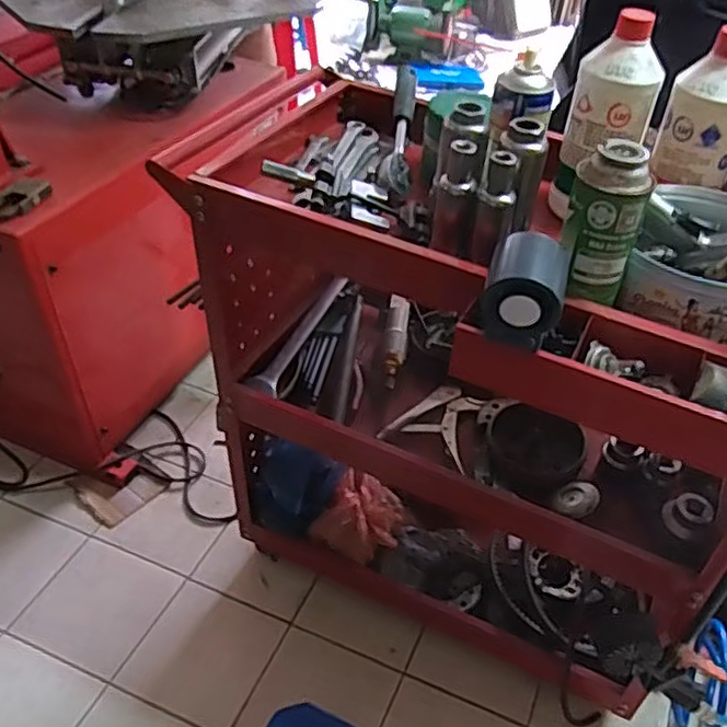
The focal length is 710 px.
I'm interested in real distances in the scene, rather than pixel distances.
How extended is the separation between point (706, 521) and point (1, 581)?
3.641ft

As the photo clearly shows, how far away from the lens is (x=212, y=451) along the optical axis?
1450 mm

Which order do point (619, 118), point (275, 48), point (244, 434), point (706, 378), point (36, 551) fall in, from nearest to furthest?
point (706, 378) → point (619, 118) → point (244, 434) → point (36, 551) → point (275, 48)

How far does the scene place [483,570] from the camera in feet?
3.74

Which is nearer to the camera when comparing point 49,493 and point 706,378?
point 706,378

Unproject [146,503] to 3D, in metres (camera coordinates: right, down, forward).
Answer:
(-0.408, 0.264, 1.344)

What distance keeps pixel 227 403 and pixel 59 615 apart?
49.7 centimetres

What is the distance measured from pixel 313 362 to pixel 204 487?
45.7 cm

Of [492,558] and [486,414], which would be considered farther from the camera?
[492,558]

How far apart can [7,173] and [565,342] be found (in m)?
0.95

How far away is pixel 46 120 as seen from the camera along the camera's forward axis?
55.19 inches

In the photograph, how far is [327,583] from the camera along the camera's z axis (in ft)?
4.01

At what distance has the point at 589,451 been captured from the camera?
937 mm

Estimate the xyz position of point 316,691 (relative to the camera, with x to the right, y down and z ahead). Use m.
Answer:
(-0.072, 0.510, 1.080)

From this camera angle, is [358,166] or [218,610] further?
[218,610]

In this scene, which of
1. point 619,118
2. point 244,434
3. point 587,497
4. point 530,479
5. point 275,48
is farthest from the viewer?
point 275,48

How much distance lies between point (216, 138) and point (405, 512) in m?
0.65

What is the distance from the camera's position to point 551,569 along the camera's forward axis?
111.3 centimetres

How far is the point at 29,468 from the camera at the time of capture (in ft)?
4.54

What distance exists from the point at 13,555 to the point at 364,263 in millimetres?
797

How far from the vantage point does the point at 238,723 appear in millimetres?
1040

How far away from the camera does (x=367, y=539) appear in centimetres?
113.6

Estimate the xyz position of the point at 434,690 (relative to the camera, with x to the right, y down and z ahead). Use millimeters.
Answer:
(112, 517, 1091)
